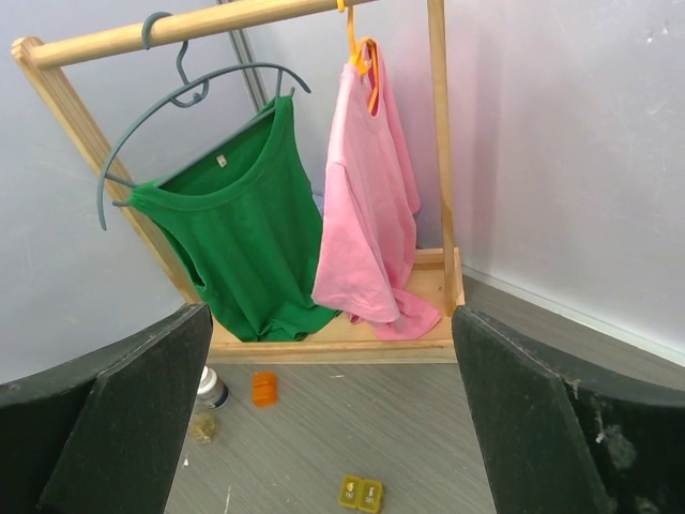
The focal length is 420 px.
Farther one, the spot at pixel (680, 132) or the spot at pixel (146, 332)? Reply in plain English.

Between the spot at pixel (680, 132) and the spot at pixel (146, 332), the more distant from the lens is the spot at pixel (680, 132).

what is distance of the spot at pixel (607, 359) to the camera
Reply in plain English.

The camera sees the spot at pixel (607, 359) at a depth of 682 millimetres.

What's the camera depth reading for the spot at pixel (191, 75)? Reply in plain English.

Seen from the camera, the spot at pixel (191, 75) lies at a depth of 863 millimetres.

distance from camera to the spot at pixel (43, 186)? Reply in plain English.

The distance from the camera to the spot at pixel (43, 186) is 732 millimetres.

